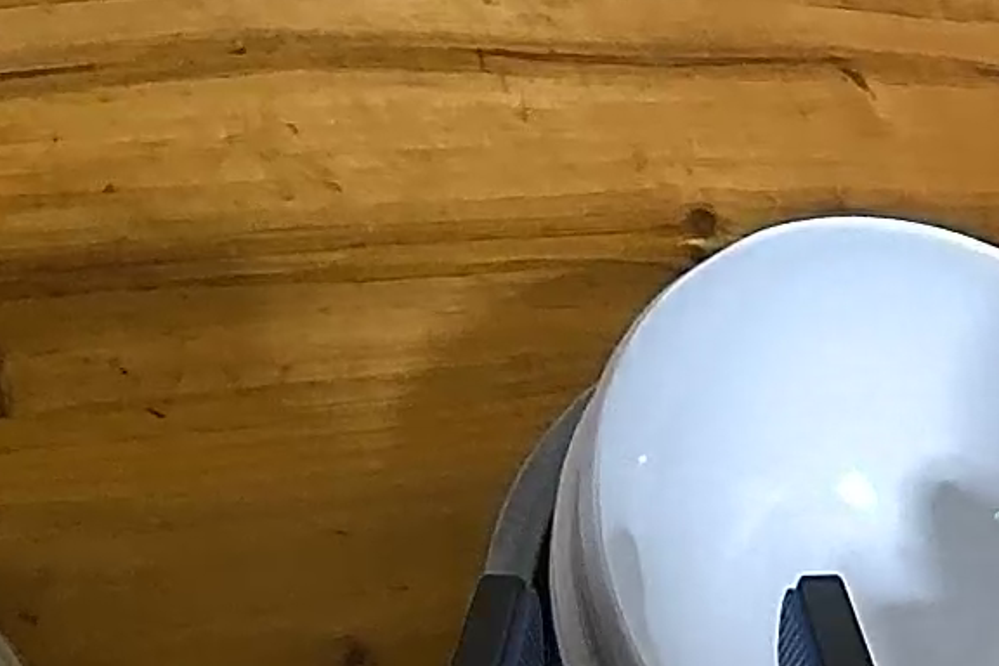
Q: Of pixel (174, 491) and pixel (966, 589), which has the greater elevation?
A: Pixel (966, 589) is higher.
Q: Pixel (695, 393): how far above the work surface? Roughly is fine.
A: Its height is 0.07 m.
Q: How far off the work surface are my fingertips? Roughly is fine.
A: The tips are 0.07 m up.
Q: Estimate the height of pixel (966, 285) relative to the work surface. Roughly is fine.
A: Its height is 0.08 m.
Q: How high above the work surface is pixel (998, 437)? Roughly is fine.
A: It's 0.06 m up.
